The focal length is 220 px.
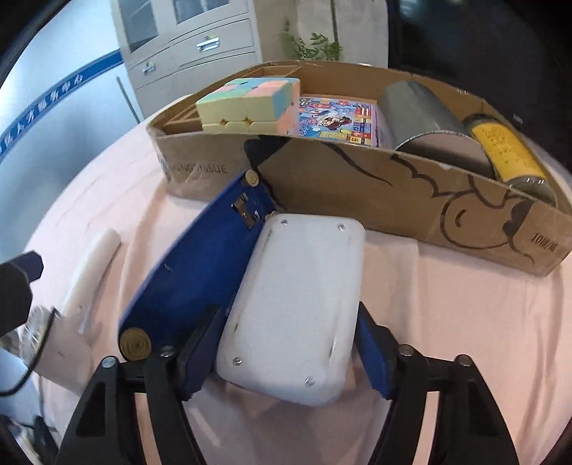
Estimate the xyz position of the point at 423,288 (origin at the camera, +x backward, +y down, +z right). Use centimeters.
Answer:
(-13.4, 2.9, 9.9)

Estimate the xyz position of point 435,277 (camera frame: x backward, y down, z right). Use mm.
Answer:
(-137, 22, 113)

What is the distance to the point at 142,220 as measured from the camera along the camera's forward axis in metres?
0.208

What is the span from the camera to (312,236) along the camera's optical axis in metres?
0.137

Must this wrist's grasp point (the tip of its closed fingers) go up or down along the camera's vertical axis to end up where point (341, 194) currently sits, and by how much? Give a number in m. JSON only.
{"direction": "up", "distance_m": 0.073}

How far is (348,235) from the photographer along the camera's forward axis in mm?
133

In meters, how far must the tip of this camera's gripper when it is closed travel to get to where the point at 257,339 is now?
0.030

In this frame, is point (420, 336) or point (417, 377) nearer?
point (417, 377)

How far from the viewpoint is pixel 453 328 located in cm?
11.5

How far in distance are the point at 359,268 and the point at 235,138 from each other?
4.68 inches

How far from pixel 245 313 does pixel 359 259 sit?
0.072m

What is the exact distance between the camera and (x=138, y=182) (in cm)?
25.8

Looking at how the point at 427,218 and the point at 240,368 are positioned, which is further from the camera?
the point at 427,218

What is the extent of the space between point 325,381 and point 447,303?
10.9 cm

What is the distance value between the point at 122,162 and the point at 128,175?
0.285 feet

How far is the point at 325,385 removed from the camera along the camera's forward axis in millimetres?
89

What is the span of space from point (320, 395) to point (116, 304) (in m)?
0.187

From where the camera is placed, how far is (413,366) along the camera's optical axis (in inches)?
2.63

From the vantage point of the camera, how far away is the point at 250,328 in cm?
11.1

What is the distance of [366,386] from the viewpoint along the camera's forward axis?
10.5 centimetres

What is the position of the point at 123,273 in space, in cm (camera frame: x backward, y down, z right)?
(-16.6, 2.5, -15.3)

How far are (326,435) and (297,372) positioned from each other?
51 millimetres

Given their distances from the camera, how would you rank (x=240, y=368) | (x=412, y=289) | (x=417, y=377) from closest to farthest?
(x=417, y=377), (x=240, y=368), (x=412, y=289)

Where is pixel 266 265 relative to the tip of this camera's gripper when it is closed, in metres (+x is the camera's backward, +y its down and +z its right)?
(-0.001, -0.026, -0.013)

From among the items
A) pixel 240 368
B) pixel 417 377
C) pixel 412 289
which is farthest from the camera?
pixel 412 289

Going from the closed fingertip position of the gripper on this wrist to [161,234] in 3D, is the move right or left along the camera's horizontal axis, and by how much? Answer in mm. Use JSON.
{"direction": "left", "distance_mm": 124}

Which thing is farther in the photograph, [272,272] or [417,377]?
[272,272]
